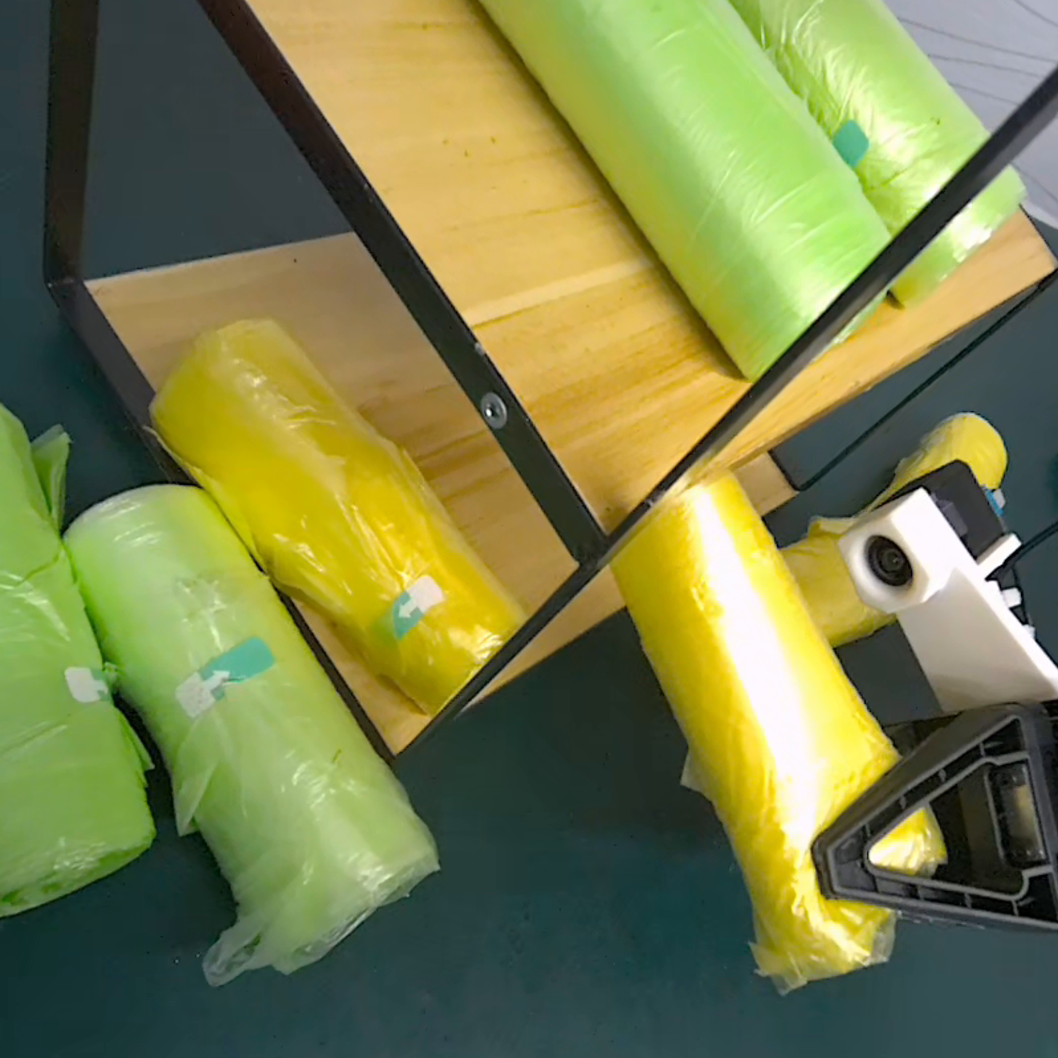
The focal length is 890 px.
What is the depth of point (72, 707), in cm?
23.5
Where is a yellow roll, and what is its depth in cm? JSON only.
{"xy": [330, 507], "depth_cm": 28.0}
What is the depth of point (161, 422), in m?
0.285
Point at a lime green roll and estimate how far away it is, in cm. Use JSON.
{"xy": [21, 760], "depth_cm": 22.4}
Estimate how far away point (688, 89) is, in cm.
20.3
